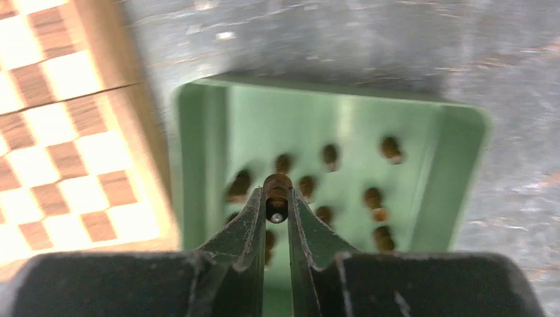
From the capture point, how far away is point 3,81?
0.217 m

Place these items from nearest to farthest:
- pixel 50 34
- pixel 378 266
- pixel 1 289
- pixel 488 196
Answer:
pixel 378 266, pixel 50 34, pixel 488 196, pixel 1 289

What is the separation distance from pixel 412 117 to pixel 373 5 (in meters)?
0.083

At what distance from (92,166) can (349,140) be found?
0.652 ft

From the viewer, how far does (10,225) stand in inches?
10.29

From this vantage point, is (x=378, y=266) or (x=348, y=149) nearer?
(x=378, y=266)

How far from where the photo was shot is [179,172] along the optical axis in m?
0.196

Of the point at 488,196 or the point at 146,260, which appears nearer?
the point at 146,260

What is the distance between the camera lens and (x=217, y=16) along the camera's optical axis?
0.707ft

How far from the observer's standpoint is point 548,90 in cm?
21.3

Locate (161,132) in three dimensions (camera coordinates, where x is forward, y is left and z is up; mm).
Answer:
(247, 95, 21)

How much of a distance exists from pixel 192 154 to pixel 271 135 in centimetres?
6.2

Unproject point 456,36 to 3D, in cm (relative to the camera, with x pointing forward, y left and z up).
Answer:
(20.7, -12.0, 8.3)

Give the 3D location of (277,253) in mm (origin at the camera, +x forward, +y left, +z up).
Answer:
(276, 2, -85)

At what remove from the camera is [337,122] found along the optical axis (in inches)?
9.14

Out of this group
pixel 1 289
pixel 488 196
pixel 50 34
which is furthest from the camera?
pixel 1 289

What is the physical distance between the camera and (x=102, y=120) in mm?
221

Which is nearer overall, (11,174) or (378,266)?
(378,266)

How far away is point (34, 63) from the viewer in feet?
0.693

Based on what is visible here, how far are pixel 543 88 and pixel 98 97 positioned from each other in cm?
31.3

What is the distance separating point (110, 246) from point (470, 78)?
311 mm

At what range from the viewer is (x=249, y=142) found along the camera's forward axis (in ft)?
0.799

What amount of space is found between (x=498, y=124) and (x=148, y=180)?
26.5cm
